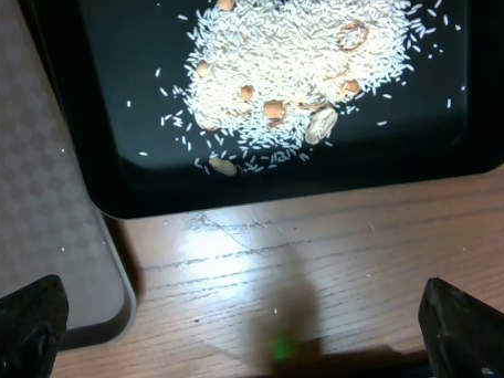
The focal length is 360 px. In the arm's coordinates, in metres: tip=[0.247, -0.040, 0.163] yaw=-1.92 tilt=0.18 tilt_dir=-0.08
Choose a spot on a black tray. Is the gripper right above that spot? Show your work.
Black tray: pixel (486, 146)
Spot straight below the gripper: (251, 165)
Gap right in the picture ≈ 0.151 m
Gap up in the picture ≈ 0.020 m
Picture right, in the arm's axes = (cos(yaw), sin(yaw)) = (cos(-1.92), sin(-1.92)) = (-0.342, -0.940)
Picture up, in the arm's axes = (-sin(yaw), cos(yaw)) = (0.940, -0.342)
Move = gap right * picture right + gap up * picture up = 0.151 * (-0.342, -0.940) + 0.020 * (0.940, -0.342) = (-0.033, -0.149) m
Target = tip + move = (0.247, -0.040) + (-0.033, -0.149) = (0.214, -0.189) m
Distance to move = sqrt((-0.033)^2 + (-0.149)^2) = 0.153 m
Lined up (within 0.02 m)? 0.153 >= 0.02, so no
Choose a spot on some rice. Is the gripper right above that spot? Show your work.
Rice: pixel (297, 70)
Spot straight below the gripper: (251, 165)
Gap right in the picture ≈ 0.030 m
Gap up in the picture ≈ 0.067 m
Picture right, in the arm's axes = (cos(yaw), sin(yaw)) = (cos(-1.92), sin(-1.92)) = (-0.342, -0.940)
Picture up, in the arm's axes = (-sin(yaw), cos(yaw)) = (0.940, -0.342)
Move = gap right * picture right + gap up * picture up = 0.030 * (-0.342, -0.940) + 0.067 * (0.940, -0.342) = (0.053, -0.051) m
Target = tip + move = (0.247, -0.040) + (0.053, -0.051) = (0.300, -0.091) m
Distance to move = sqrt(0.053^2 + (-0.051)^2) = 0.074 m
Lined up (within 0.02 m)? 0.074 >= 0.02, so no
